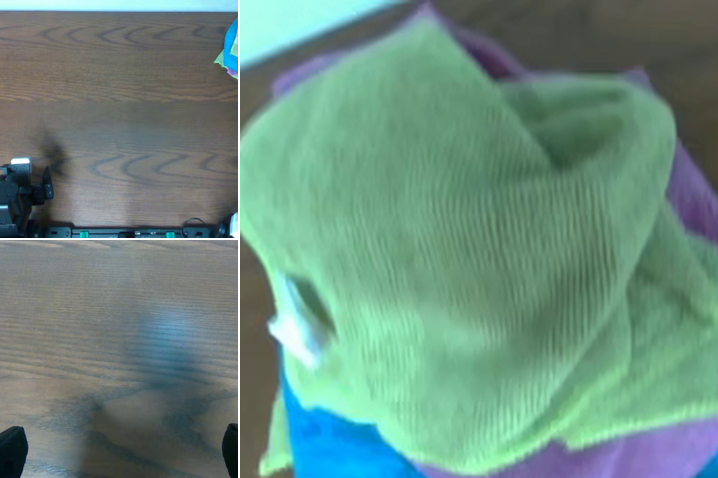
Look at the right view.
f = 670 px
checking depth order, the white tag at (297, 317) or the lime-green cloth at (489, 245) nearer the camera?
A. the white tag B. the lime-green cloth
B
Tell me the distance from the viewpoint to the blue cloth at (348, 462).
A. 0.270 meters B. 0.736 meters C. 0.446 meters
A
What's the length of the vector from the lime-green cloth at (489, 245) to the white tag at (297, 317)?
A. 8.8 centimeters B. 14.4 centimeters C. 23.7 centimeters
A
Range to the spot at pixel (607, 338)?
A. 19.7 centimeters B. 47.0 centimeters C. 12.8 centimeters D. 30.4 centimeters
A
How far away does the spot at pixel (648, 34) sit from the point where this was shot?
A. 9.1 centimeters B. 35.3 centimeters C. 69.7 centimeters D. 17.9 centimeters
B
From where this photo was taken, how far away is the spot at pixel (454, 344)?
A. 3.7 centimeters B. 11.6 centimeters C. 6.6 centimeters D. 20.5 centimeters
D
